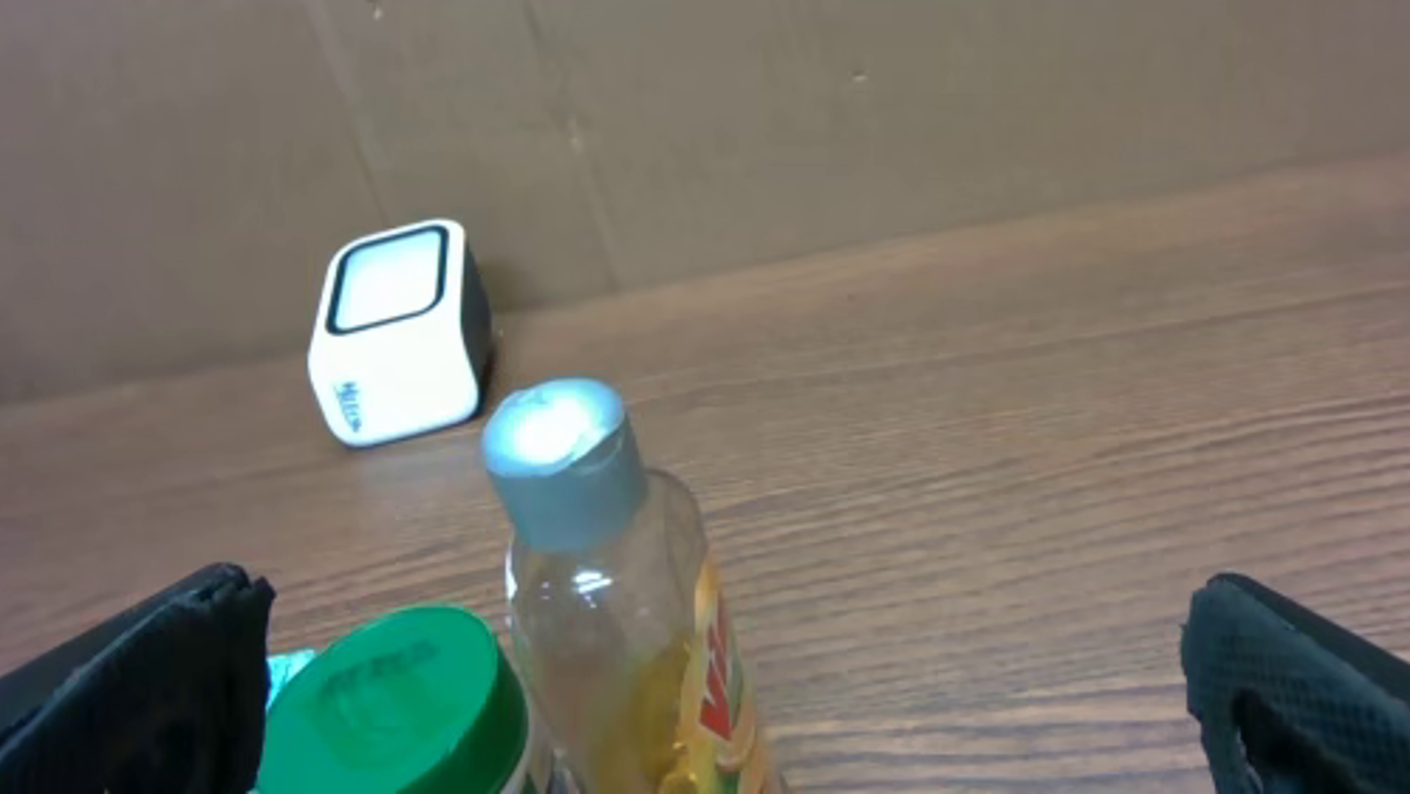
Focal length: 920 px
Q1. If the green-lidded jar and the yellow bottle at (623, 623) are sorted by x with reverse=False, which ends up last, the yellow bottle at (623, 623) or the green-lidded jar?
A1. The yellow bottle

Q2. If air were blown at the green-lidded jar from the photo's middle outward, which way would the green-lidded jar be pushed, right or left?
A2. Left

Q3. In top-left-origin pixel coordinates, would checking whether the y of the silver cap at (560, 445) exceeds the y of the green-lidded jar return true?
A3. No

